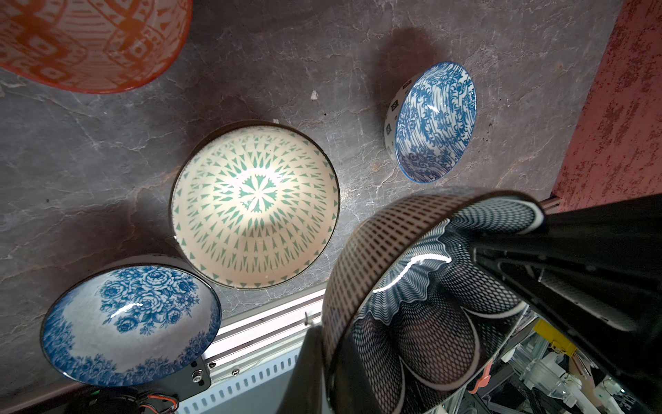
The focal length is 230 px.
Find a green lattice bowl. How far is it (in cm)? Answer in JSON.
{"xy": [256, 199], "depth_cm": 20.9}
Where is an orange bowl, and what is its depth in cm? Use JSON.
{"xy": [90, 46], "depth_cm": 15.2}
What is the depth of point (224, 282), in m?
0.17
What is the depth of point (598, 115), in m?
0.50
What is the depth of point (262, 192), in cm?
21.0
